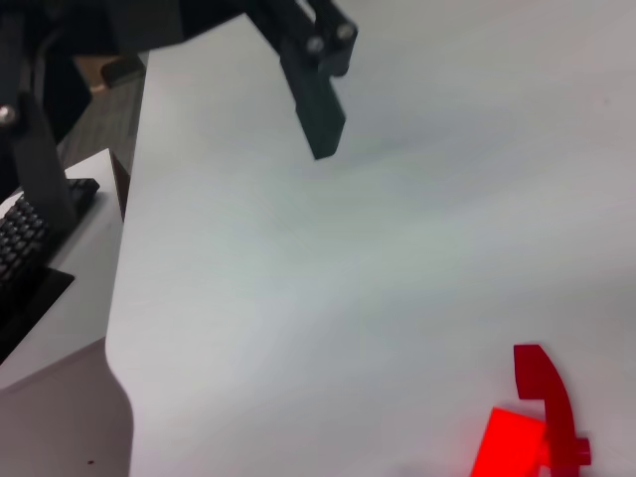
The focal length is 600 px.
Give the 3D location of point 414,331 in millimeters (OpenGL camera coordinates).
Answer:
(41, -41, -272)

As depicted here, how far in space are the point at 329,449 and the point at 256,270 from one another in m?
0.12

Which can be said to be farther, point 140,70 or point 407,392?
point 140,70

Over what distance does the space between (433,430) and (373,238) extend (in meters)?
0.11

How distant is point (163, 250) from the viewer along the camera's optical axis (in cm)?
37.3

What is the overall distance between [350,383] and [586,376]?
96 millimetres

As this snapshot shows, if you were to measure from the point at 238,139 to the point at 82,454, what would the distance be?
515 mm

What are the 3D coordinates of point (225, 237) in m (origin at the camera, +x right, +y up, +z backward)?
(-0.059, 0.003, -0.361)

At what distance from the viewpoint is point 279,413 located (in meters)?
0.27

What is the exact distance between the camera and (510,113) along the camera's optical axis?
343 millimetres

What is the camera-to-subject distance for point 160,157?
44.5cm

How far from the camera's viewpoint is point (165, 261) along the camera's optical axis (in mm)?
366

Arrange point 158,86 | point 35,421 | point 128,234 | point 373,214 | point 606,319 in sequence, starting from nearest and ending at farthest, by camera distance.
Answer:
point 606,319, point 373,214, point 128,234, point 158,86, point 35,421

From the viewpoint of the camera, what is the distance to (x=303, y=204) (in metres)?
0.35

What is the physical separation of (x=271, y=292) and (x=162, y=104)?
250mm

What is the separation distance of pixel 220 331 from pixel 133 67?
7.184 feet

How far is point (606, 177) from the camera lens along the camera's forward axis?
0.955 feet

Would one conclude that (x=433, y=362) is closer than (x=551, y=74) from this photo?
Yes

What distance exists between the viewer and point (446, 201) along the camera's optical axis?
1.041 feet

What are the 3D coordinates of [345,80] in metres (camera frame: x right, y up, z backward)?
(0.015, 0.113, -0.424)

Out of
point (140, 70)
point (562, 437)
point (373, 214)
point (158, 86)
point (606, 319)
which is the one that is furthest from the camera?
point (140, 70)

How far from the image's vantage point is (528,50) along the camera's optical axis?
37.5 cm

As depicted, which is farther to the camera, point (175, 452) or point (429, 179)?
point (429, 179)
